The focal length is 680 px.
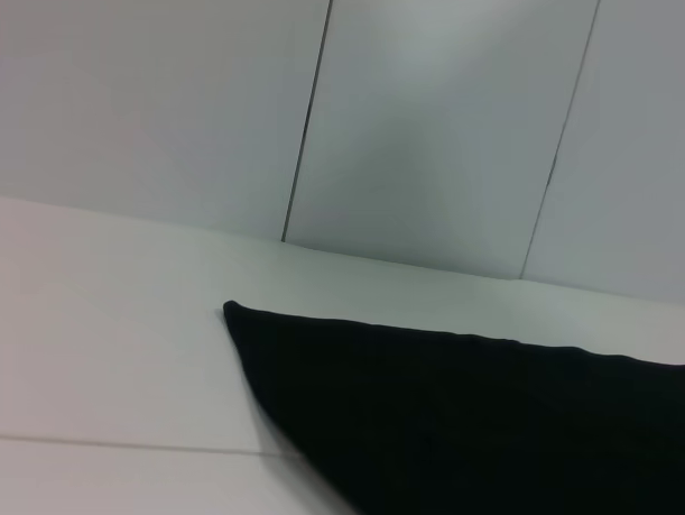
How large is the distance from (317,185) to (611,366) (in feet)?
1.484

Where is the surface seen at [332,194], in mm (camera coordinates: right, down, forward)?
(-14, -88, 958)

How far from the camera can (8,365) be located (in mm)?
424

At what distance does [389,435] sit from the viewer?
43.3 centimetres

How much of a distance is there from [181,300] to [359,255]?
1.346 ft

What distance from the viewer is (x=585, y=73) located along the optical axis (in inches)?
39.17

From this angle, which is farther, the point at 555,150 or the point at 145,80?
the point at 555,150

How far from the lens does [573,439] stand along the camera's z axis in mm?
493

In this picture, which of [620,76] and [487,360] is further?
[620,76]

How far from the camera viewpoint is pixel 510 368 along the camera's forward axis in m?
0.617

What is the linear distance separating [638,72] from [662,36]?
0.195 feet

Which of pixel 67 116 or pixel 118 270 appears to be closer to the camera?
pixel 118 270

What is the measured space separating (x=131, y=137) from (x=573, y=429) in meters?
0.637

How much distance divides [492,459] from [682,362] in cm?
45.6

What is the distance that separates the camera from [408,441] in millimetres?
429

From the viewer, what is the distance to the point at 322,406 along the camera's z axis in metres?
0.452

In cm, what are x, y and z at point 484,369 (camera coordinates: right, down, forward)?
(12.4, 9.8, 59.8)

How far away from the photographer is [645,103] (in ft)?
3.370

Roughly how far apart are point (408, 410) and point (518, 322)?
1.189ft

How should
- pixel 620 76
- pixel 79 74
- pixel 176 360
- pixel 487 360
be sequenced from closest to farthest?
pixel 176 360 → pixel 487 360 → pixel 79 74 → pixel 620 76

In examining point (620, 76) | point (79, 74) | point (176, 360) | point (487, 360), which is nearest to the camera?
point (176, 360)

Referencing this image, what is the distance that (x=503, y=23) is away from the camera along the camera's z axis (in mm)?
950

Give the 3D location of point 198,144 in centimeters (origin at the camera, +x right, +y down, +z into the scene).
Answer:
(-18.8, -14.9, 89.9)
